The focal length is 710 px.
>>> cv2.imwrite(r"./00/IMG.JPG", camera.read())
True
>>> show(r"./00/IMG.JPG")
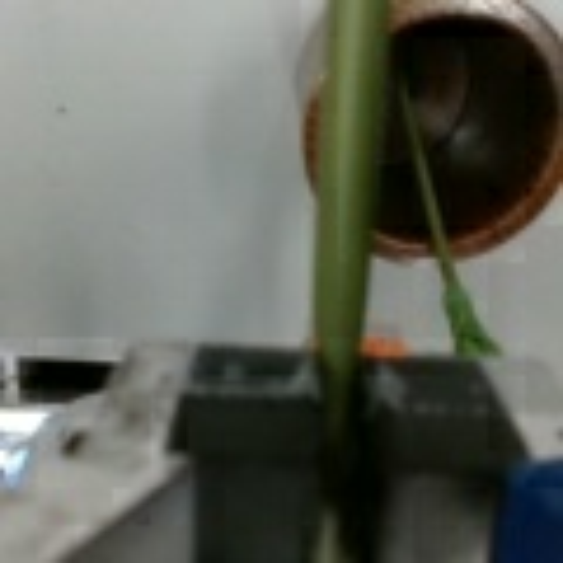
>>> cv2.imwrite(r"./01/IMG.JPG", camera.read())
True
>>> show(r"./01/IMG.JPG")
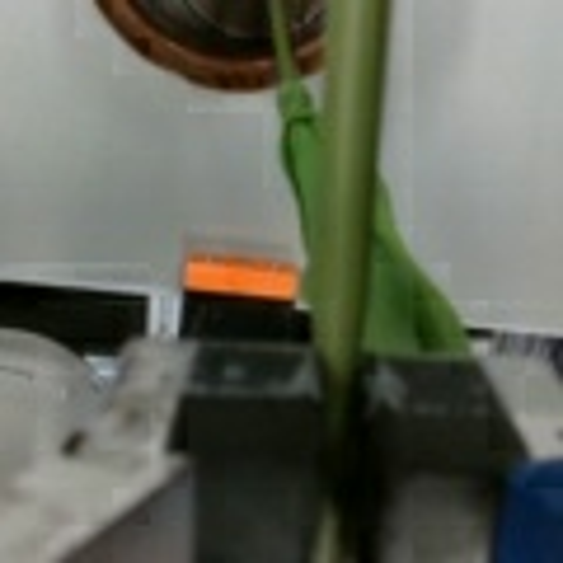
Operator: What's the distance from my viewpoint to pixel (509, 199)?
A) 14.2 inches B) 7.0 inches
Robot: A
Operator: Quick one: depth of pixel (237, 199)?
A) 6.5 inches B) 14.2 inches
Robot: B
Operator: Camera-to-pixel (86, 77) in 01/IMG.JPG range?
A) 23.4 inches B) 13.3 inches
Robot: B
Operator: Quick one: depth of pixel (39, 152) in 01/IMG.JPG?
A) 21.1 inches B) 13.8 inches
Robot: B
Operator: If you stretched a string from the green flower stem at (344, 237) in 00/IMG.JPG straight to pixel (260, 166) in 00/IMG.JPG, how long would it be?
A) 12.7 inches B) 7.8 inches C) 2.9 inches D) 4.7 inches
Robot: A
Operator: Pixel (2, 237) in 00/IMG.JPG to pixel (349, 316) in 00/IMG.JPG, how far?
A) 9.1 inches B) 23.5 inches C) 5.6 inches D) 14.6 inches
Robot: D
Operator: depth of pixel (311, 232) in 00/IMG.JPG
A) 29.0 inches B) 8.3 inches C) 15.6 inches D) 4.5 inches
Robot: C
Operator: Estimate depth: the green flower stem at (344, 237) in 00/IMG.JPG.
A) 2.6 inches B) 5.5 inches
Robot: A
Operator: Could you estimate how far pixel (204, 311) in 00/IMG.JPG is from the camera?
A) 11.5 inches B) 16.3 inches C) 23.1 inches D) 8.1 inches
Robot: B
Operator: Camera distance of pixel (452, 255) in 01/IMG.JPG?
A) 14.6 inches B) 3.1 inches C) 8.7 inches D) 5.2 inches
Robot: A
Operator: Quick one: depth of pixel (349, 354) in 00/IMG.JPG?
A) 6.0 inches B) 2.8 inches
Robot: B
